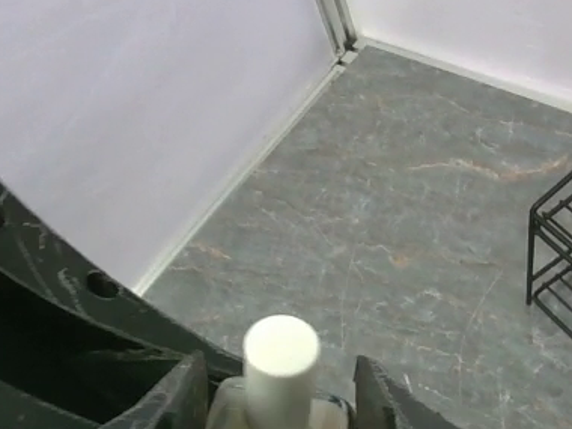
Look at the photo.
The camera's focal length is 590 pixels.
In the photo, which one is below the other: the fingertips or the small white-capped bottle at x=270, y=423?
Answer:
The small white-capped bottle at x=270, y=423.
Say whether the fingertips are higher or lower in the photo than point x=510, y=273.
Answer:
Lower.
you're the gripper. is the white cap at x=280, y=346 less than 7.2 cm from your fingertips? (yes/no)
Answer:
Yes.
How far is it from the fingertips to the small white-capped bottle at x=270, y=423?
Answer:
Roughly 0.7 in.
